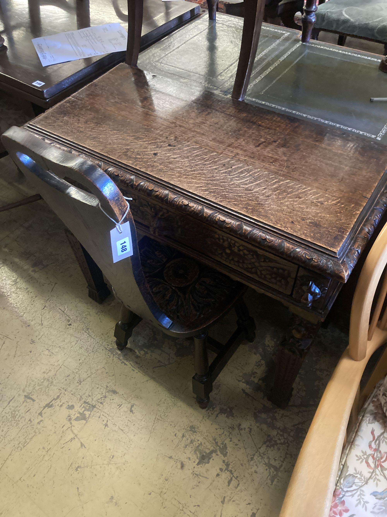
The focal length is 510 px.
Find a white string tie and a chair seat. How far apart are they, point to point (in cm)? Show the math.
White string tie: pixel (122, 217), depth ≈ 76.0 cm
Chair seat: pixel (186, 284), depth ≈ 118.7 cm
Gap across the image ≈ 15.1 cm
Depth gap = 118.7 - 76.0 = 42.7 cm
Distance = √(gap across the image² + depth gap²) = √(15.1² + 42.7²) = 45.3 cm
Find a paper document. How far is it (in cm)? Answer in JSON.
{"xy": [80, 44], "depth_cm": 154.0}
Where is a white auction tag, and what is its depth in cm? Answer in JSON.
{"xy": [121, 242], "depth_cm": 79.8}
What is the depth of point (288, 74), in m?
1.319
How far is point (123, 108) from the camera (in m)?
1.169
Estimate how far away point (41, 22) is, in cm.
168.7
